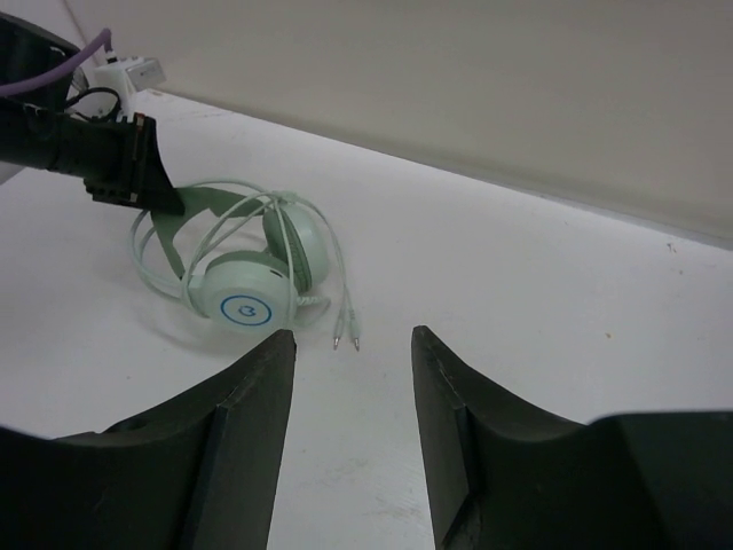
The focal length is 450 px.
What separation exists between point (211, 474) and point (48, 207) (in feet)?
2.635

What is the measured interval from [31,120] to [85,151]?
4.9 cm

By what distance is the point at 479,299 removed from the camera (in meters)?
0.555

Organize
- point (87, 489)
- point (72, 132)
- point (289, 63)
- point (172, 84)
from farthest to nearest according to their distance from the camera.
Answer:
point (172, 84)
point (289, 63)
point (72, 132)
point (87, 489)

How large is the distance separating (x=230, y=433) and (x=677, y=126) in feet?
2.058

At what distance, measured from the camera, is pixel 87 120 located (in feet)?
1.425

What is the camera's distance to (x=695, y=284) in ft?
1.811

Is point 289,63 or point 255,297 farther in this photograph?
point 289,63

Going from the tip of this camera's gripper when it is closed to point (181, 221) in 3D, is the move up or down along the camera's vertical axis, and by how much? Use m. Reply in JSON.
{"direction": "up", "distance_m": 0.088}

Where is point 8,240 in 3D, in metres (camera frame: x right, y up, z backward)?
(-0.537, 0.057, -0.666)

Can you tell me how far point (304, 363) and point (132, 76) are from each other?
0.347 m

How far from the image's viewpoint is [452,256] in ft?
1.962

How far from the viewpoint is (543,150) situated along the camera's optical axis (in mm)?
628

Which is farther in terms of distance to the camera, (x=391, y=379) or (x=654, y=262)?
(x=654, y=262)

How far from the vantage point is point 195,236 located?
645mm

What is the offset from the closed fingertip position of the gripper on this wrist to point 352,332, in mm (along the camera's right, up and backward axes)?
(-14, -45, -388)

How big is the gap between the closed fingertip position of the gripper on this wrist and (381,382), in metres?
0.362

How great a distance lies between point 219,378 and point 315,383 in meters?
0.413

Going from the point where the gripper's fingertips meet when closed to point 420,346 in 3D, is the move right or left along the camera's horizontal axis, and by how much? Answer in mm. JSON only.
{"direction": "right", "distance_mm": 20}

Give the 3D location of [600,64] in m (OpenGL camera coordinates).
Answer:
(0.266, 0.245, -0.514)

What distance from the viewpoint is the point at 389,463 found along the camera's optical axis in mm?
445

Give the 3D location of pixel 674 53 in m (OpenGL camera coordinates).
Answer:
(0.325, 0.239, -0.476)

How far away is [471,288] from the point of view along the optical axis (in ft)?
1.857

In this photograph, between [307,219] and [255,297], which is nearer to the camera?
[255,297]

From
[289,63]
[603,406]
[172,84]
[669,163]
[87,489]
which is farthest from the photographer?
[172,84]

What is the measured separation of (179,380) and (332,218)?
0.296 meters

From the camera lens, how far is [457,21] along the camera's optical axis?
1.797ft
